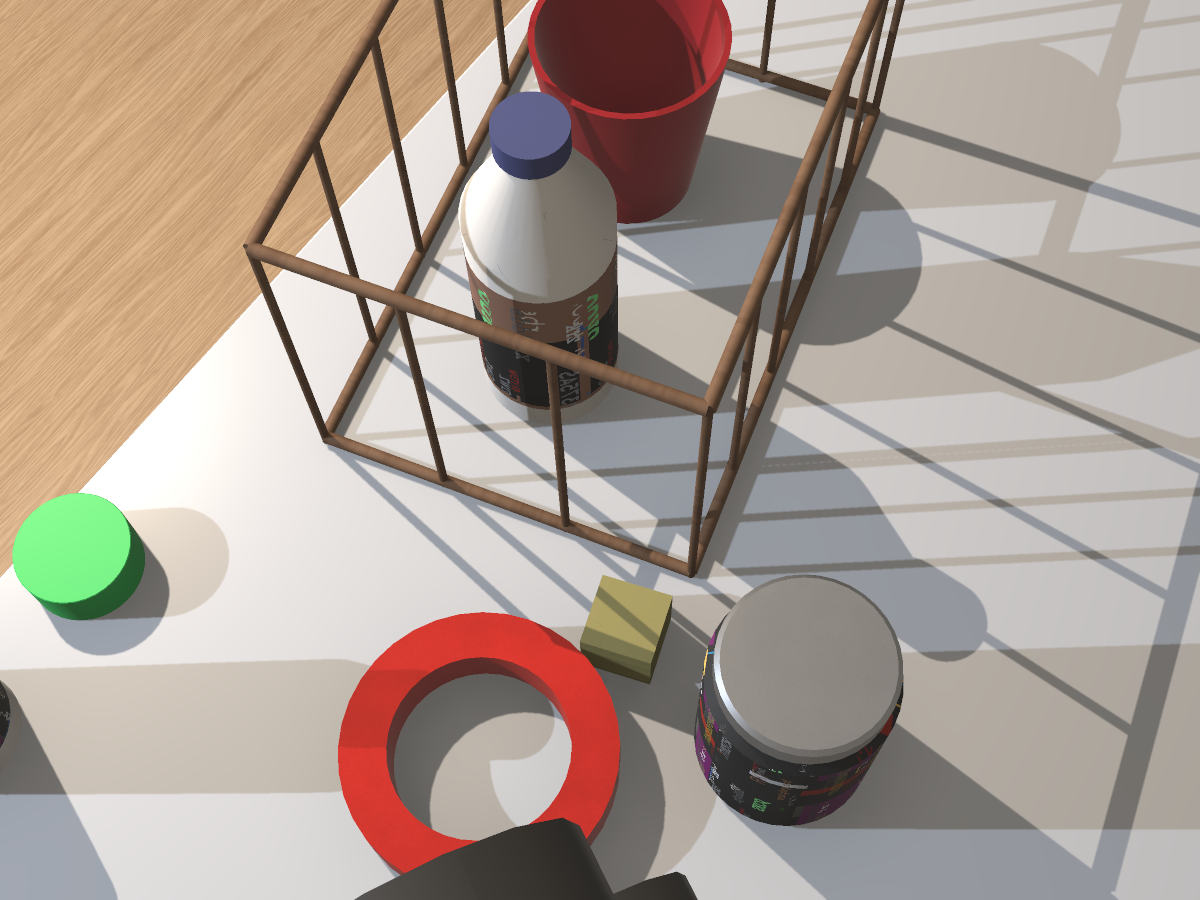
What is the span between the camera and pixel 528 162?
23.13 inches

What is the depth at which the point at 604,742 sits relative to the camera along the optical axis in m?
0.67

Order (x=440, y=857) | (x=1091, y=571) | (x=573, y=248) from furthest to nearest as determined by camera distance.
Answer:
(x=1091, y=571) → (x=573, y=248) → (x=440, y=857)

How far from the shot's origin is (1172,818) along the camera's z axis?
67.3 cm

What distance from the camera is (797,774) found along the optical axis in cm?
58.7

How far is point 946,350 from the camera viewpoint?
2.506 ft

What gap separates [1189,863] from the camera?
26.19 inches

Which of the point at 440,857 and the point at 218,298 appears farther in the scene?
the point at 218,298

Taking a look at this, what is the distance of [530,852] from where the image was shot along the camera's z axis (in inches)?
13.20

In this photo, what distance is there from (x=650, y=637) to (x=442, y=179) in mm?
269

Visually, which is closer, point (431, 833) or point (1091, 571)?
point (431, 833)

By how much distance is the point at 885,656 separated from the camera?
585 millimetres

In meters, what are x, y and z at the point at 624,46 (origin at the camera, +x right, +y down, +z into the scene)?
(0.012, -0.192, 0.775)

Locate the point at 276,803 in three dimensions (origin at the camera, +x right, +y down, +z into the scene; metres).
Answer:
(-0.135, 0.148, 0.681)

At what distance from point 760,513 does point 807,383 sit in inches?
2.74

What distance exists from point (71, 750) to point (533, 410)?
0.813 ft

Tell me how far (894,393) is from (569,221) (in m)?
0.21
